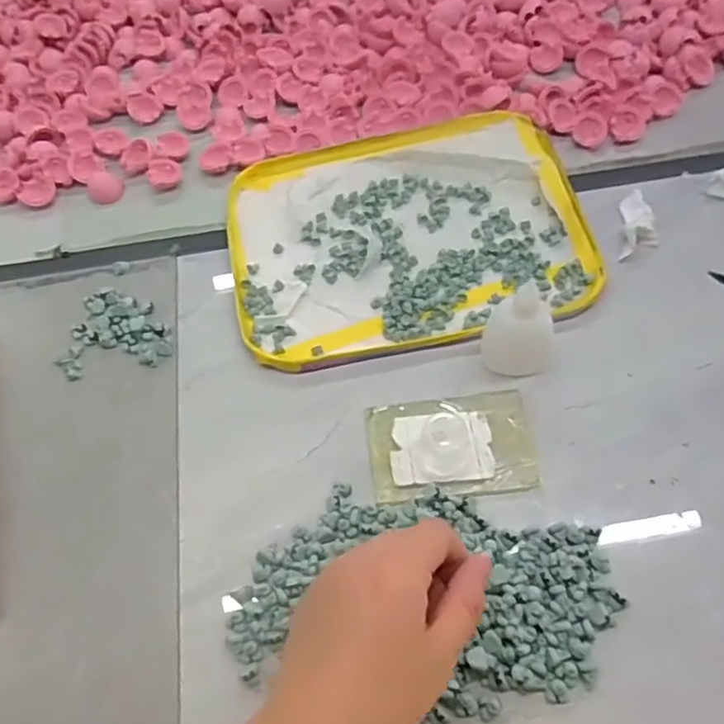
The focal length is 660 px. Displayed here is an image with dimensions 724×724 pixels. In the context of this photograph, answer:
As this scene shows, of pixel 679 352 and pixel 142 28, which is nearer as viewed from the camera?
pixel 679 352

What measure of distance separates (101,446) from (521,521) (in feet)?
0.945

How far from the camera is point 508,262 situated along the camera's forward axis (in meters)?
0.507

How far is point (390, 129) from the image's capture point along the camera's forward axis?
58.8cm

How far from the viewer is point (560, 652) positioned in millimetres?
370

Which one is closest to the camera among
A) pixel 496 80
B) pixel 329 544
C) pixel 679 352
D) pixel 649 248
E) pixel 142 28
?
pixel 329 544

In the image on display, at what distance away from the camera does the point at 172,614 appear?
40.1cm

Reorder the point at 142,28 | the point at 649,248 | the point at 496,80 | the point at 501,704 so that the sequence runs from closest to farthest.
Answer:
the point at 501,704 < the point at 649,248 < the point at 496,80 < the point at 142,28

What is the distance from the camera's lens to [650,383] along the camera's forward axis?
45.2 centimetres

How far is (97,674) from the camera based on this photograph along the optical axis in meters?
0.388

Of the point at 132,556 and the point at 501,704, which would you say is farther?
the point at 132,556

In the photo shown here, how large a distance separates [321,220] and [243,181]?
81mm

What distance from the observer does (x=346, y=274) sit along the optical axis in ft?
1.679

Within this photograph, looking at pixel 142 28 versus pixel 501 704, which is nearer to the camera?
pixel 501 704

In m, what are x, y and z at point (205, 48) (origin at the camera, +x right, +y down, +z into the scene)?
(-0.155, -0.310, 0.647)

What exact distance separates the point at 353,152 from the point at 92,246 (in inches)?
9.38

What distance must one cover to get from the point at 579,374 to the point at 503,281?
0.093m

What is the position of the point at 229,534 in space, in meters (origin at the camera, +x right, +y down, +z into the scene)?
(-0.084, 0.110, 0.424)

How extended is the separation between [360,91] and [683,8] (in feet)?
1.074

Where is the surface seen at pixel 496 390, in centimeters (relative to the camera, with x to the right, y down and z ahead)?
(9.3, 2.0, 45.6)

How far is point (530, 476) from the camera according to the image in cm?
42.6

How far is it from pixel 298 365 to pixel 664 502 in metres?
0.261

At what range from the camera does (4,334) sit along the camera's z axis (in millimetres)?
506
